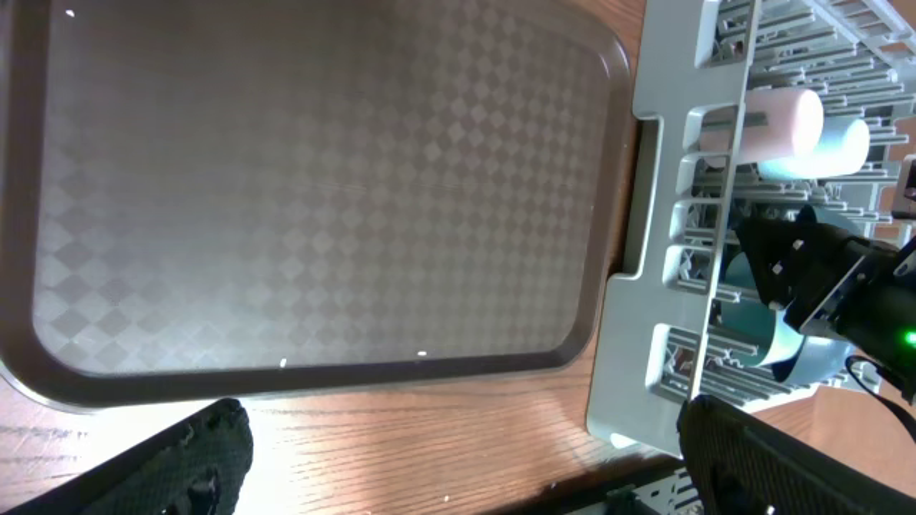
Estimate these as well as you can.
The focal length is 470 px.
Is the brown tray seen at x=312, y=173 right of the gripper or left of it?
Measured against the claw, the brown tray seen at x=312, y=173 lies left.
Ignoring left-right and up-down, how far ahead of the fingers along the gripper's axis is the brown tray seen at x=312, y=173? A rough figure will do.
Moving straight along its axis, the tool tip reaches the level of the brown tray seen at x=312, y=173 after 0.21 m.
